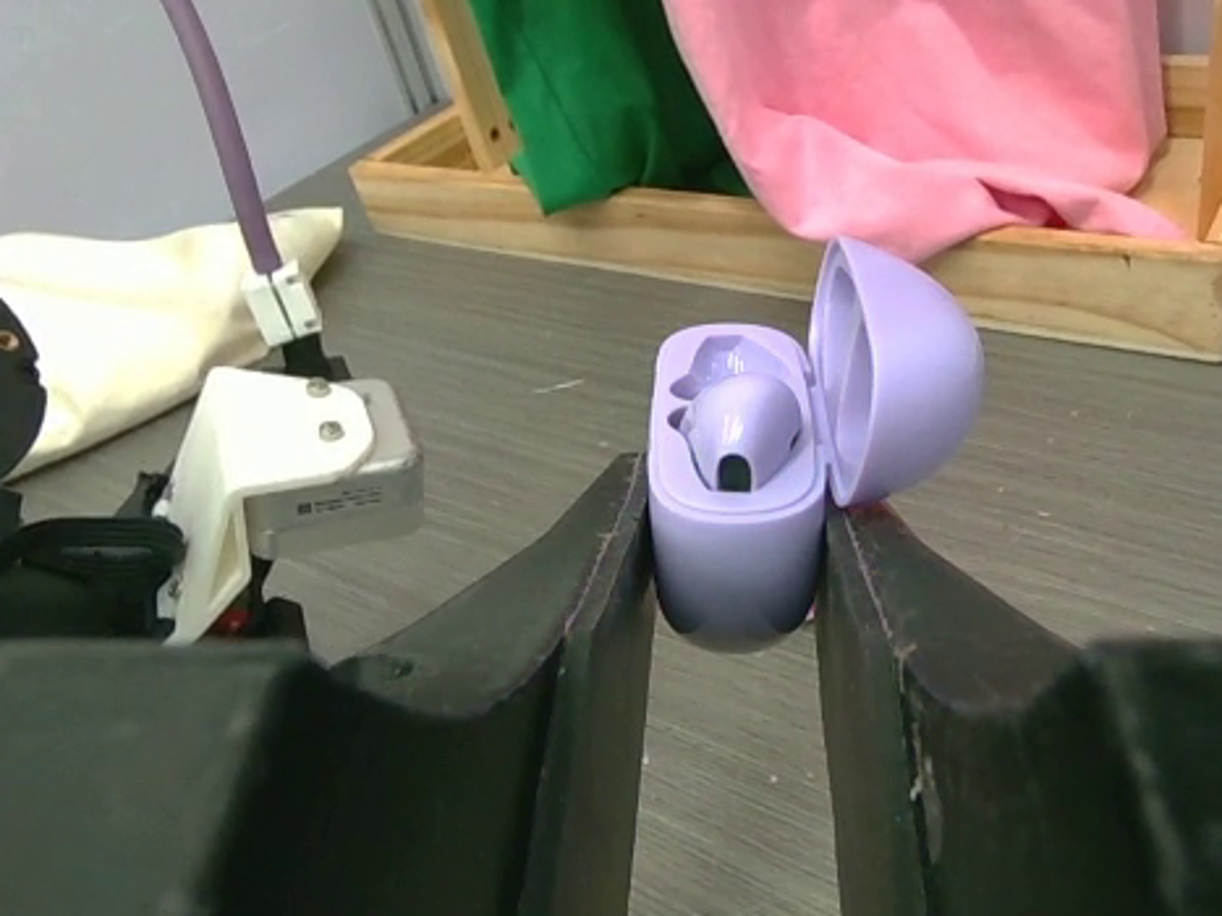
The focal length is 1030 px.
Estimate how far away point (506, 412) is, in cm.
52.4
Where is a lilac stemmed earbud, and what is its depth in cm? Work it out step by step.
Location: (744, 425)
Edges: (693, 454), (799, 408)
Size in the image = sqrt((799 - 693)^2 + (454 - 408)^2) = 116 px
Real size ≈ 1.3 cm
Depth = focal length * real size / size in the image = 1030 * 1.3 / 116 = 11.5 cm
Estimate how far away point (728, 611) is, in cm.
11.5
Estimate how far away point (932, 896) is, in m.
0.06
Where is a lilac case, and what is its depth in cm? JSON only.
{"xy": [888, 386], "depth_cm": 10.8}
